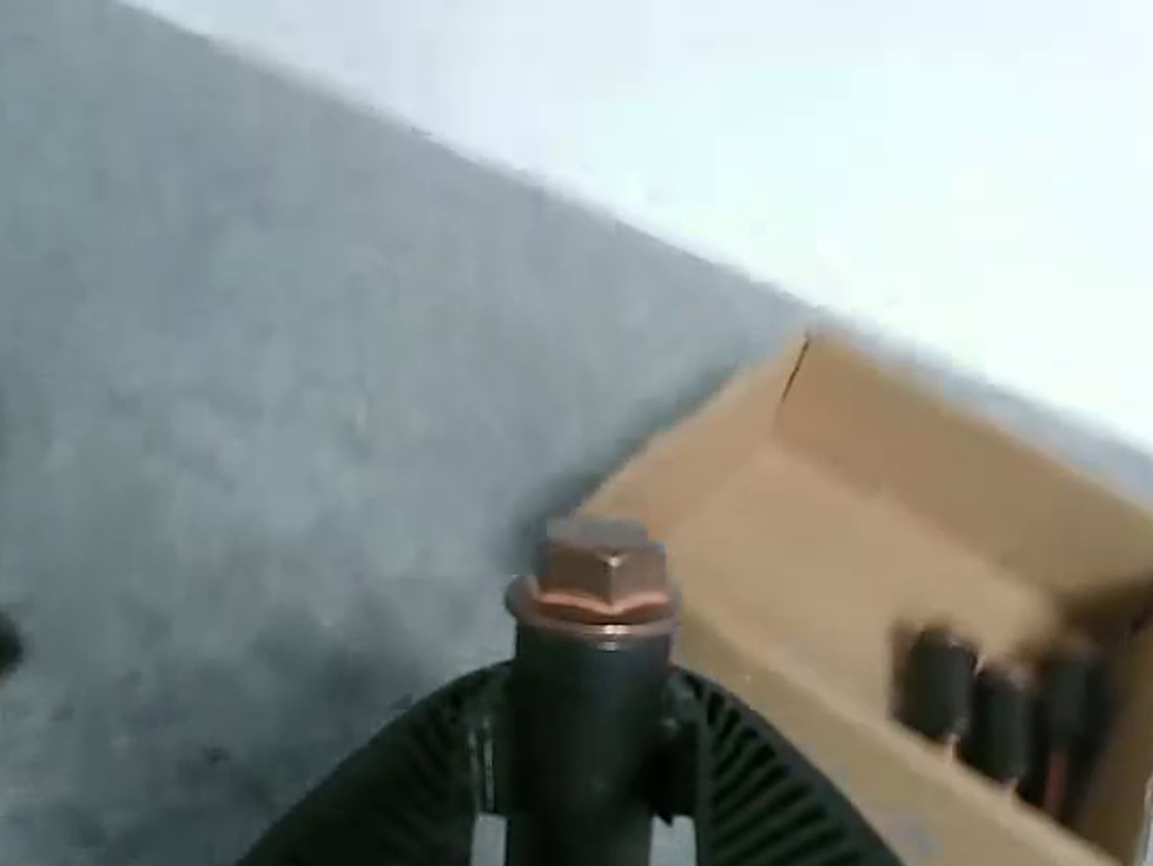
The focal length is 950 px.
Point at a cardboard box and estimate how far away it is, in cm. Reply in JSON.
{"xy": [833, 507], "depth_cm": 35.6}
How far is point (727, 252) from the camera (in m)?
0.479
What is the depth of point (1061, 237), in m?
0.410
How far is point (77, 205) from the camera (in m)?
0.387
